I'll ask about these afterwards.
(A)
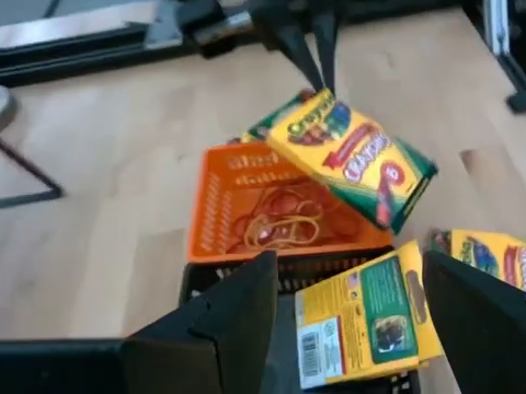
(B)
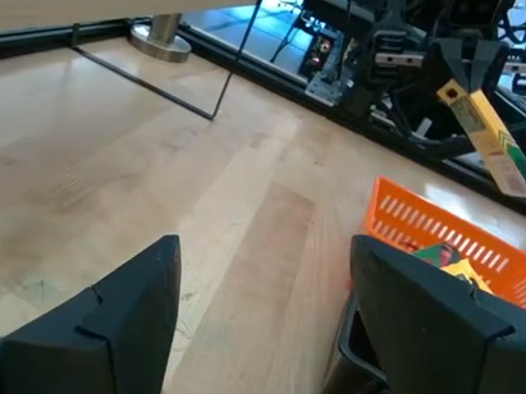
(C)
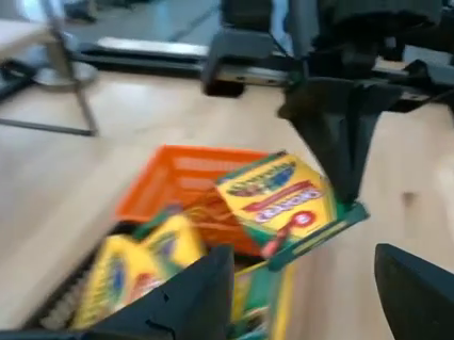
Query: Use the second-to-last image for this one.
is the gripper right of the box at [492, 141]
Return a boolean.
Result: false
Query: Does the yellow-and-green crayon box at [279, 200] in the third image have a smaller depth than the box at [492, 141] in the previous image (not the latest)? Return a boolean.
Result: true
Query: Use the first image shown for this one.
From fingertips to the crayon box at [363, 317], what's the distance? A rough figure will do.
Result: about 5 inches
